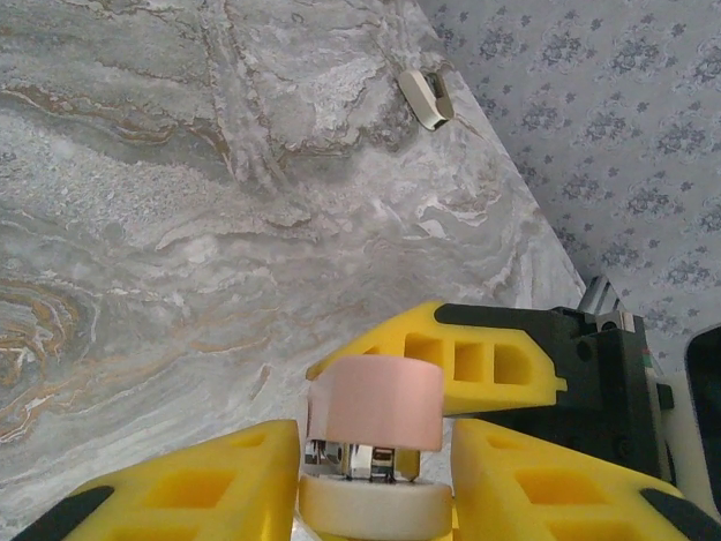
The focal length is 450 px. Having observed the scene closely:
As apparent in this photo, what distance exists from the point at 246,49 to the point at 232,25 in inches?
0.85

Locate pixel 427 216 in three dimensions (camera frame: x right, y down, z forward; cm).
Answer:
(6.6, -5.3, 44.7)

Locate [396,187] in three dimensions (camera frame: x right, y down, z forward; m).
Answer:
(0.034, -0.079, 0.431)

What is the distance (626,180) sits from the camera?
0.59m

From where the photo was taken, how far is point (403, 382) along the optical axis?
0.260 feet

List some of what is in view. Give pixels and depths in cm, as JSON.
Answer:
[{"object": "stapler", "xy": [373, 410], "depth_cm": 7.8}]

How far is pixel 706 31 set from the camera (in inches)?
18.72

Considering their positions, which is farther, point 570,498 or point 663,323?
point 663,323

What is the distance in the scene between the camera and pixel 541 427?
0.14 metres

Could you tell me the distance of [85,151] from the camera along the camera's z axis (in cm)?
26.5

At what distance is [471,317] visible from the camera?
0.12 metres

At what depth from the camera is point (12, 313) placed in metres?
0.22

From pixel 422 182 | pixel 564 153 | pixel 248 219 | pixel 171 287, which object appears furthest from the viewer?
pixel 564 153

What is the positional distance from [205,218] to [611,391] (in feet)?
0.84

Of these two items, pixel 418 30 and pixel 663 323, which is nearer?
pixel 418 30

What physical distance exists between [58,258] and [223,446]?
0.21 m

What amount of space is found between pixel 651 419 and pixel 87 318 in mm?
252

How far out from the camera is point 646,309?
653mm
